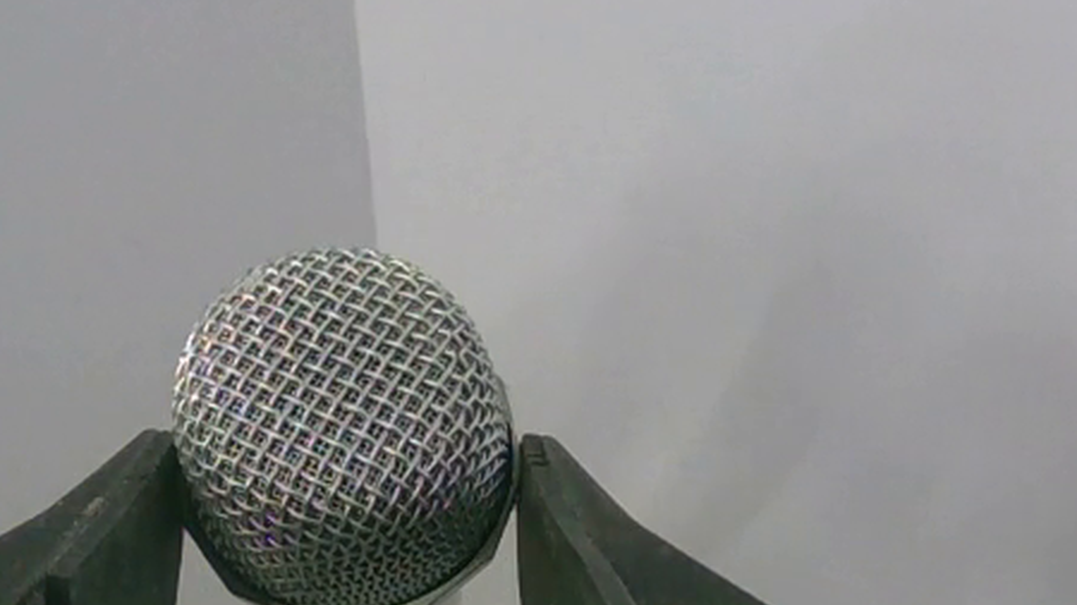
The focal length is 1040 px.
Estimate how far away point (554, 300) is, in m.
0.41
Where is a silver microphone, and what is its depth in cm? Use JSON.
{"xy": [345, 448], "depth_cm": 12.5}
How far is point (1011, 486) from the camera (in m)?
0.27
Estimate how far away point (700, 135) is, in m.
0.30
